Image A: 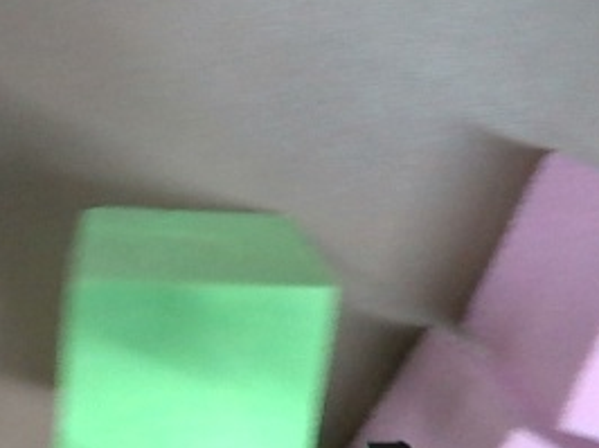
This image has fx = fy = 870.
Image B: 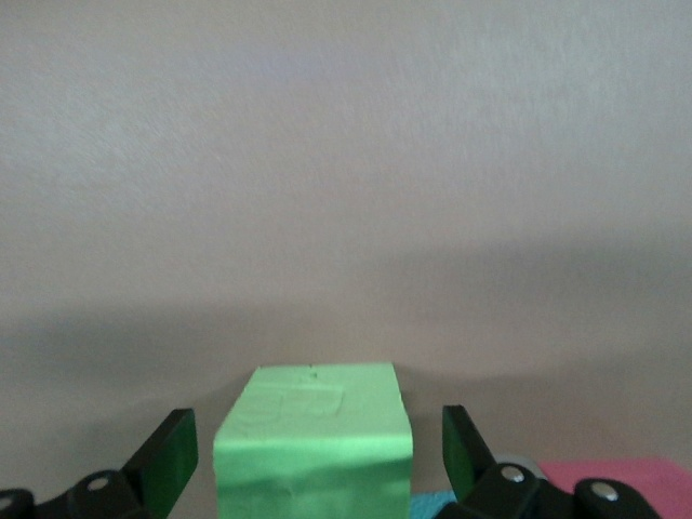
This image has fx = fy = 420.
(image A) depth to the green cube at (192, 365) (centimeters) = 20.3
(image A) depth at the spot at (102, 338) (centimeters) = 19.6
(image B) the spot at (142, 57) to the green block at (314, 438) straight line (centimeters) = 16.1
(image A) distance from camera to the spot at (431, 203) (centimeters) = 26.8
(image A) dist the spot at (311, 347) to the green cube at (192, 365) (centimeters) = 2.8
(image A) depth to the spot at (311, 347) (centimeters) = 20.8
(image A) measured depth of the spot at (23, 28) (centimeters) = 22.7
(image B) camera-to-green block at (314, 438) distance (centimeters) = 12.2
